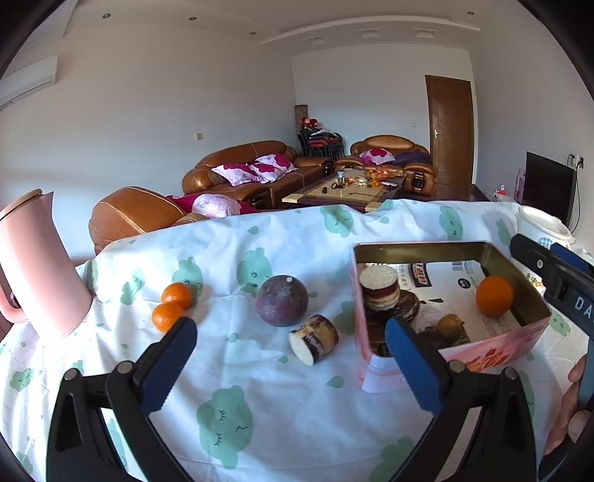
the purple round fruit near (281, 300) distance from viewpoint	8 inches
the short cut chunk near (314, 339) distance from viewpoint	6 inches
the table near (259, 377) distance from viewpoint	6 inches
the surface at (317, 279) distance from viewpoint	10 inches
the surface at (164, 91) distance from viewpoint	70 inches
